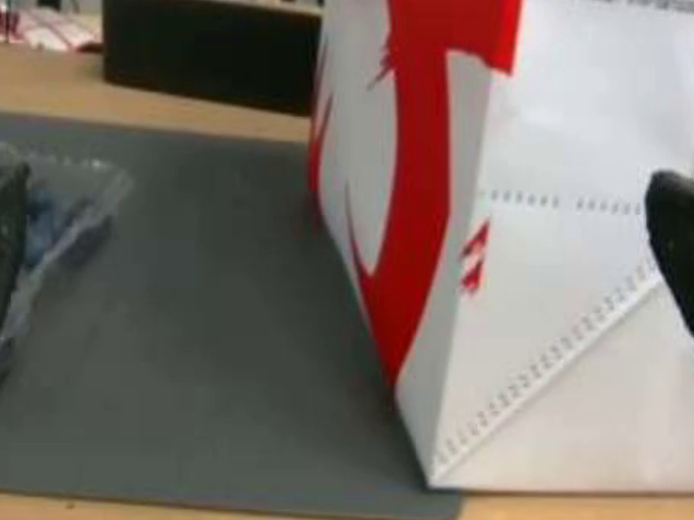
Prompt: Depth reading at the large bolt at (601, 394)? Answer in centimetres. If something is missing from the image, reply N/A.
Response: N/A

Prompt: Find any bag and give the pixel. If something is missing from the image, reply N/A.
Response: (667, 31)

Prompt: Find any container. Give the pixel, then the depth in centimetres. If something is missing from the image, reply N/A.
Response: (62, 213), 43.1 centimetres

